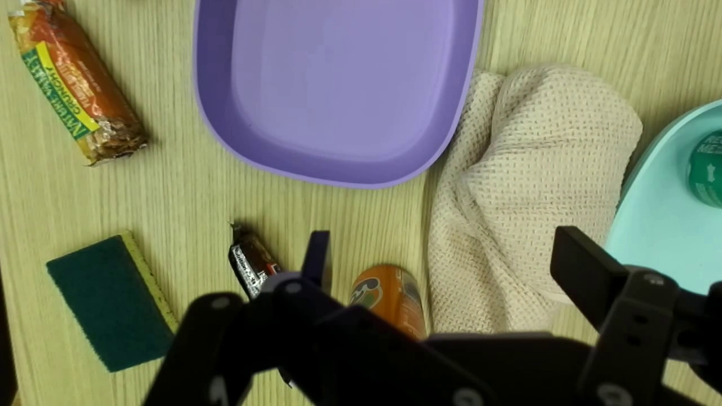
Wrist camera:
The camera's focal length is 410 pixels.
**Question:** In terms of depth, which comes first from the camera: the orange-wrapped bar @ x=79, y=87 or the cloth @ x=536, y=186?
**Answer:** The cloth

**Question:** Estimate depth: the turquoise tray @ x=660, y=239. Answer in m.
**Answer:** 0.31 meters

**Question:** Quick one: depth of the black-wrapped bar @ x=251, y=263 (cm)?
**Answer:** 31 centimeters

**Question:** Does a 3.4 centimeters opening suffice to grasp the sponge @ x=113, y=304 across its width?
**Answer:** Nope

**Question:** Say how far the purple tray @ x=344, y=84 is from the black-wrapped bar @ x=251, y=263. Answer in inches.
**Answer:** 6 inches

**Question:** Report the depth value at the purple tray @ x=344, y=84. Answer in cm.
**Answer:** 30 centimeters

